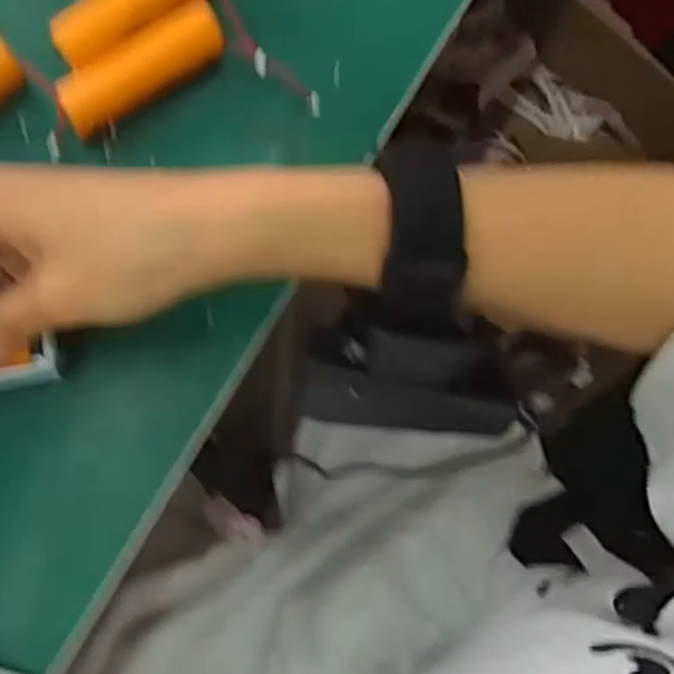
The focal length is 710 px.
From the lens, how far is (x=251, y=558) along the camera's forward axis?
0.448 metres

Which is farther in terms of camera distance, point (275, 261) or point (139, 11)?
point (139, 11)

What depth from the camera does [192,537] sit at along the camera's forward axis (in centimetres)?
45.5

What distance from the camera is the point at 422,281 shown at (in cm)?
23.3

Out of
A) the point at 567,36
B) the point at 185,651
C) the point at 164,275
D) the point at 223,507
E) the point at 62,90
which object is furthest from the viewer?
the point at 567,36

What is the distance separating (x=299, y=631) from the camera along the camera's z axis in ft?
1.255

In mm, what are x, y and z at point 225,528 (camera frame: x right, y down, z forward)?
(-78, 128, 473)

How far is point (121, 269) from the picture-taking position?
8.25 inches

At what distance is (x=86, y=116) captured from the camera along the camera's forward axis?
0.275 m

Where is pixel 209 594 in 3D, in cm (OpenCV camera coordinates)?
(-7.9, 15.4, 42.2)

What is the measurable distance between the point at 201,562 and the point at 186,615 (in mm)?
40

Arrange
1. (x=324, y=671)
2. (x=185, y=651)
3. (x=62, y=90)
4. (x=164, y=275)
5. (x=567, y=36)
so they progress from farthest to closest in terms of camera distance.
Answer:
(x=567, y=36) → (x=185, y=651) → (x=324, y=671) → (x=62, y=90) → (x=164, y=275)

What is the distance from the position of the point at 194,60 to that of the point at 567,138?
659mm

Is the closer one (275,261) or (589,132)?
(275,261)

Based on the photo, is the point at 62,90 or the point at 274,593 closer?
the point at 62,90

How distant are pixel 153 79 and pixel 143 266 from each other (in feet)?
0.370

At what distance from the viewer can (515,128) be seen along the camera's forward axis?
2.844ft

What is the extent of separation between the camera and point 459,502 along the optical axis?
45.6 centimetres

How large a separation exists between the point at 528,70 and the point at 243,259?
29.38 inches

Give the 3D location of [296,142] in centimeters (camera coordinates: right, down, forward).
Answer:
(-1.9, -8.0, 29.3)

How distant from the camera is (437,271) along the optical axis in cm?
23.3

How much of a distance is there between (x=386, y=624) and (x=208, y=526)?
149 mm

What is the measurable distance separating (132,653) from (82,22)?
1.131ft
